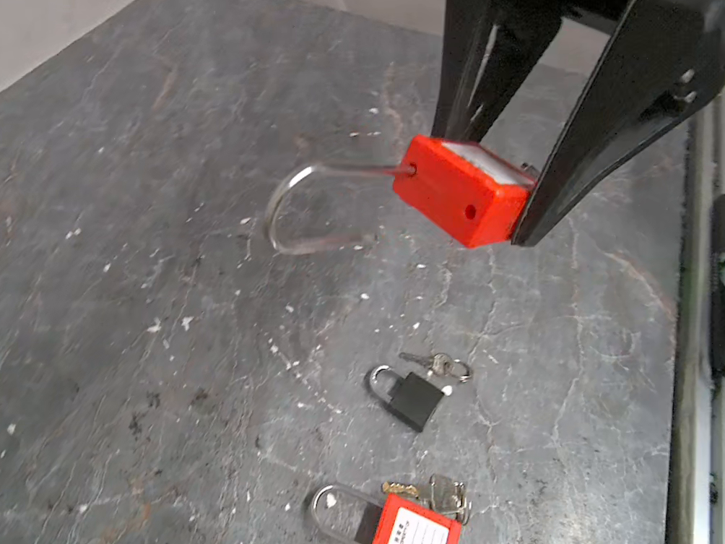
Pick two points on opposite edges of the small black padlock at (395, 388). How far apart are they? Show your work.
Physical span ≈ 5.2 cm
Opposite edges: (370, 373), (433, 412)
Apparent span = √((433 - 370)² + (412 - 373)²) = 74 px
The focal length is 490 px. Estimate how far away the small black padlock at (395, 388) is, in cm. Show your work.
Distance from the camera = focal length · physical span / apparent span = 490 · 5.2 / 74 = 34.4 cm
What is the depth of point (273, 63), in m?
0.586
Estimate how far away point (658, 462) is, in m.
0.325
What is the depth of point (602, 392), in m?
0.353
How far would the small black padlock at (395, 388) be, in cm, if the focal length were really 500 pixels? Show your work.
Distance from the camera = focal length · physical span / apparent span = 500 · 5.2 / 74 = 35.1 cm
